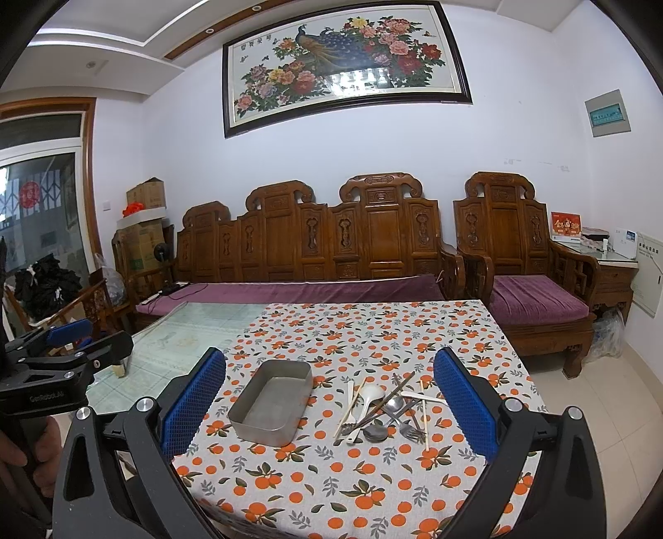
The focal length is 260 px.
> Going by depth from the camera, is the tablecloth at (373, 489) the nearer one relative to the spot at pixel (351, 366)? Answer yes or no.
yes
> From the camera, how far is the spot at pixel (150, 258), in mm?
~1791 millimeters
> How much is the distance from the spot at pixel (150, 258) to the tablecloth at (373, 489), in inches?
~88.7 inches
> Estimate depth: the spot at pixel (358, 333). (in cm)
~75.9 centimeters
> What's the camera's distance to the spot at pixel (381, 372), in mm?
~572 millimeters
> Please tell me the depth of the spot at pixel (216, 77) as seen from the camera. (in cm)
~152.2 centimeters
